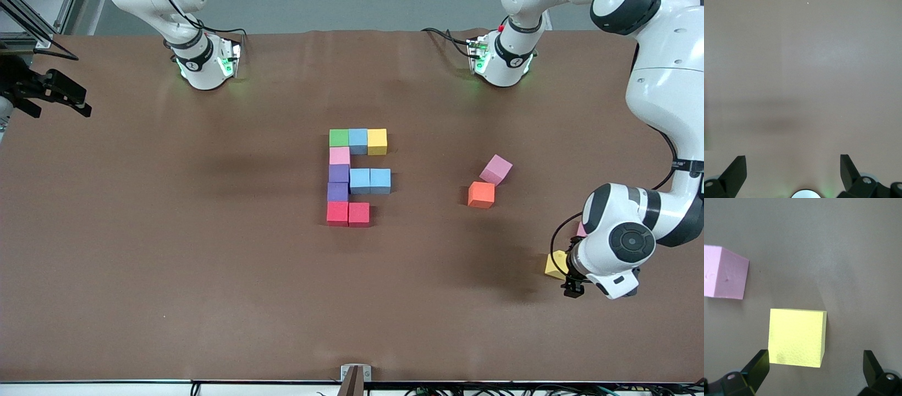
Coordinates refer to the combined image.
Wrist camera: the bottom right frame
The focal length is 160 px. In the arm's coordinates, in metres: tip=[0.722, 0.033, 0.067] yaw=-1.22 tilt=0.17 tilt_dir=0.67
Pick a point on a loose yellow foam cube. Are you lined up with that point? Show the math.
Loose yellow foam cube: at (797, 337)
Where the gripper would land: (817, 356)
Error right in the image ~ -0.022 m
Error up in the image ~ 0.021 m
Image right, in the arm's axes = (cos(yaw), sin(yaw)) = (cos(-1.22), sin(-1.22)) = (0.344, -0.939)
Image up, in the arm's axes = (-sin(yaw), cos(yaw)) = (0.939, 0.344)
Move = error right * image right + error up * image up = -0.022 * (0.344, -0.939) + 0.021 * (0.939, 0.344) = (0.012, 0.028) m
Goal = tip + move = (0.722, 0.033) + (0.012, 0.028) = (0.734, 0.061) m
Length of the move = sqrt(0.012**2 + 0.028**2) = 0.030 m
Lined up (within 0.02 m)? 0.030 >= 0.02, so no
